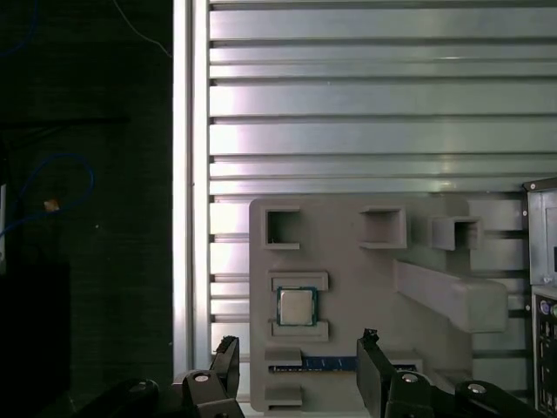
<question>Checking: how far is point (218, 43) from my camera right now?</question>
<answer>It's 0.358 m away.</answer>
<question>How far is the floor at (87, 260) from where the picture was taken?</question>
<answer>Roughly 1.214 m.</answer>
<question>Taking 0.5 m as the threshold, is point (259, 378) beyond it from the camera?</question>
<answer>Nope</answer>
<question>Distance from camera: which is greater, point (247, 353) or point (90, 235)?</question>
<answer>Looks like point (90, 235).</answer>
<question>Does point (450, 387) fall at a range of less than 0.6 m from the camera?</question>
<answer>Yep</answer>
<question>how far away is point (178, 50) from the camera in this shot</question>
<answer>Roughly 0.354 m.</answer>
<question>I want to know how far point (453, 341) is from the camera.</question>
<answer>It's about 0.338 m away.</answer>
<question>How far apart, point to point, are point (453, 341) and the floor at (87, 260)?</question>
<answer>Looks like 1.220 m.</answer>
